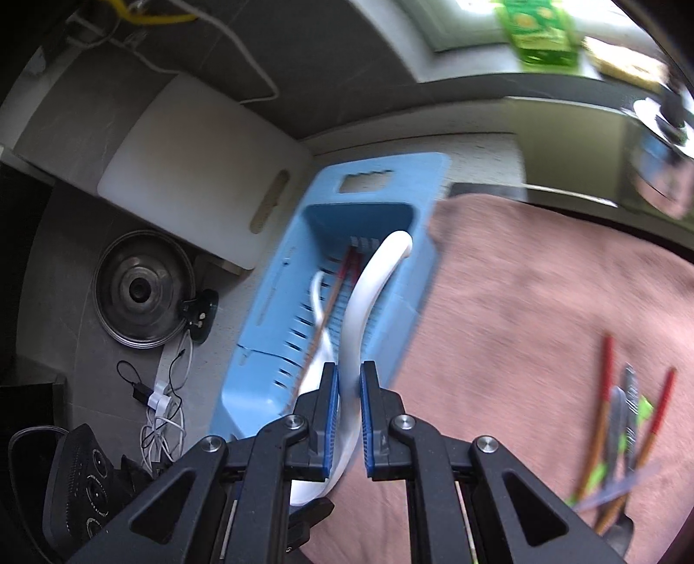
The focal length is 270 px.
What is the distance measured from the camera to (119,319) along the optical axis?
494mm

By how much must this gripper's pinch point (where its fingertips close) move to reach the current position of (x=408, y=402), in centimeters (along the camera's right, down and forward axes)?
(4.8, 4.7, 7.6)

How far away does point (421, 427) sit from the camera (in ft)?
0.248

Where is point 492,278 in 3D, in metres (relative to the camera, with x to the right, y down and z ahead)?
(0.116, -0.018, 0.193)

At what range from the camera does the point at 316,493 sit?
120 millimetres

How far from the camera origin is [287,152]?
46.5 centimetres

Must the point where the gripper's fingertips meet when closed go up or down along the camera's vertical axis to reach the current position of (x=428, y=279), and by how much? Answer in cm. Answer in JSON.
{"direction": "up", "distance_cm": 5.6}

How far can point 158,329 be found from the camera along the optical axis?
0.567 metres

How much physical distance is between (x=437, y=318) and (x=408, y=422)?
14.9 centimetres

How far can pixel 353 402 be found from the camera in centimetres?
11.6

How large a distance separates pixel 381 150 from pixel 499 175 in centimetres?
20.6

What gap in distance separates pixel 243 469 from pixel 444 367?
6.73 inches

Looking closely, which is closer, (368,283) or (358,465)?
(368,283)

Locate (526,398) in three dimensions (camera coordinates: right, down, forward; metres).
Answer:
(0.122, 0.067, 0.145)

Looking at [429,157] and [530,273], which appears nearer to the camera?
[530,273]

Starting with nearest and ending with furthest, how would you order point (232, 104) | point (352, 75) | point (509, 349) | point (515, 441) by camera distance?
point (515, 441)
point (509, 349)
point (352, 75)
point (232, 104)

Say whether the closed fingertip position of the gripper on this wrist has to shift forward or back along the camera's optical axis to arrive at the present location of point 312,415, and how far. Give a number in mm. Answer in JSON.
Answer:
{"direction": "back", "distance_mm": 44}

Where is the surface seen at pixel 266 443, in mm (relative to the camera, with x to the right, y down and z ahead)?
(-24, 41, 67)

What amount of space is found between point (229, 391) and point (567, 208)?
0.421 m

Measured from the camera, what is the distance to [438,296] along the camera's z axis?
0.723ft

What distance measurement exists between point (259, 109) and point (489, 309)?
0.505 metres

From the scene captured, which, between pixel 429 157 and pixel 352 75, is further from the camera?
pixel 352 75

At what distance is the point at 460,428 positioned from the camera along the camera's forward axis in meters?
0.169

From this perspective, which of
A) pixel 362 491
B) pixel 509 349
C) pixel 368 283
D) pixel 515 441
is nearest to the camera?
pixel 368 283

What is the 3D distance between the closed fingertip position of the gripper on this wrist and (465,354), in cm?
10.7

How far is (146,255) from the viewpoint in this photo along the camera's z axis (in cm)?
52.7

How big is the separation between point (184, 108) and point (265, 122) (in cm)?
16.6
